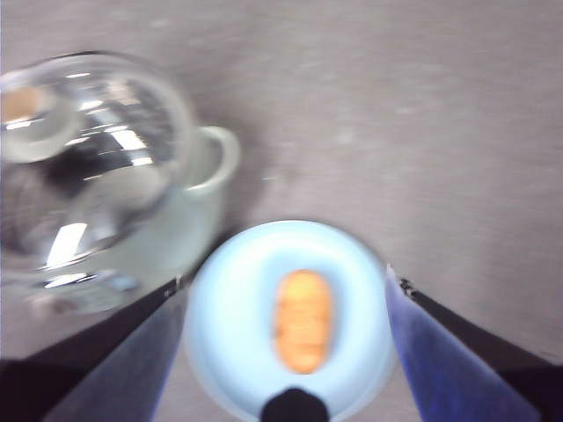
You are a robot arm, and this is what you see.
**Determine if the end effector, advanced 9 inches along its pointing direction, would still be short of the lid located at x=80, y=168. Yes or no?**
Yes

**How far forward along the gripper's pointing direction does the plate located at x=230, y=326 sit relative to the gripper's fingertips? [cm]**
21.7 centimetres

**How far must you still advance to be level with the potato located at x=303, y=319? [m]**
0.173 metres

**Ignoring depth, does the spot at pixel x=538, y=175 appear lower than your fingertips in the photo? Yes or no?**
No

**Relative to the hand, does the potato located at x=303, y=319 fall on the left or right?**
Right

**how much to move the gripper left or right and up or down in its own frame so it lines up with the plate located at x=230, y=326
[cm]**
5.9 centimetres to the left; 18.3 centimetres down

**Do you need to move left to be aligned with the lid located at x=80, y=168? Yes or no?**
Yes

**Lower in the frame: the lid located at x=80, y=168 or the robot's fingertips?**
The robot's fingertips

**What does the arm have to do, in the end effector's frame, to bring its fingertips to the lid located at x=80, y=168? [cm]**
24.3 centimetres to the left; 5.1 centimetres down; 33.9 centimetres forward

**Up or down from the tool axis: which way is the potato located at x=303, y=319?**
Down

